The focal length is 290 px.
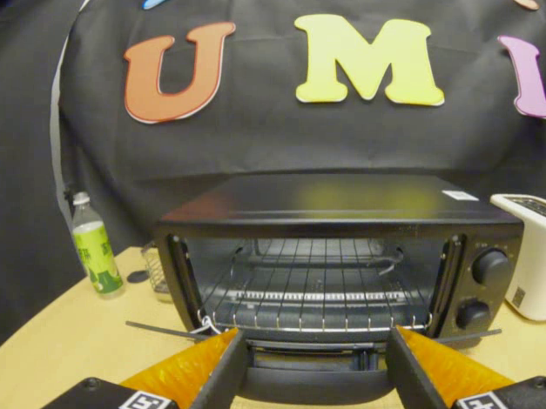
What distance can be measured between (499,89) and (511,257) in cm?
62.2

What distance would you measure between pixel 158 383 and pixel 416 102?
69.0 cm

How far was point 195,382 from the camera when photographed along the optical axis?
0.089m

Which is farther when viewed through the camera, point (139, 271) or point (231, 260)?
point (139, 271)

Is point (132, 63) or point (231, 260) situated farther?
point (132, 63)

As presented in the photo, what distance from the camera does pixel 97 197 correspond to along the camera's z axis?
2.296 ft

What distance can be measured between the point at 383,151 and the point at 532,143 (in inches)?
17.62

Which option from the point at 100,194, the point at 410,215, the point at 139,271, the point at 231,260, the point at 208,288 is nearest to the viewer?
the point at 410,215

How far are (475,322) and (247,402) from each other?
0.796 ft

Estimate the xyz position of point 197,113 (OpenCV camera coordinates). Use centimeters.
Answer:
(-18.3, -24.5, 62.4)

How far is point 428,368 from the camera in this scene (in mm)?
85

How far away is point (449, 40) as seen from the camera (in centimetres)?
51.5

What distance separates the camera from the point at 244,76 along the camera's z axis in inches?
23.78

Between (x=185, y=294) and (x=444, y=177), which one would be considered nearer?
(x=185, y=294)

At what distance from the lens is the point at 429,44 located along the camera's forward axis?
1.737 feet

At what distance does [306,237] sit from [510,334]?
323 millimetres

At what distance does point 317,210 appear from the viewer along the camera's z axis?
23.6 centimetres

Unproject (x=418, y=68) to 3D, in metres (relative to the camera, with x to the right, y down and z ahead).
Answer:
(0.323, -0.389, 0.543)

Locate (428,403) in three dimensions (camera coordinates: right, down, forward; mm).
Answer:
(49, 76, 62)

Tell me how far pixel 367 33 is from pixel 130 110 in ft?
2.056

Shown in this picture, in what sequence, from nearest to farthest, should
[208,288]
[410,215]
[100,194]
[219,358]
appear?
1. [219,358]
2. [410,215]
3. [208,288]
4. [100,194]

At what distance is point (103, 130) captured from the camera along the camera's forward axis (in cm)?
64.7

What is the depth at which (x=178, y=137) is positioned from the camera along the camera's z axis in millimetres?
635
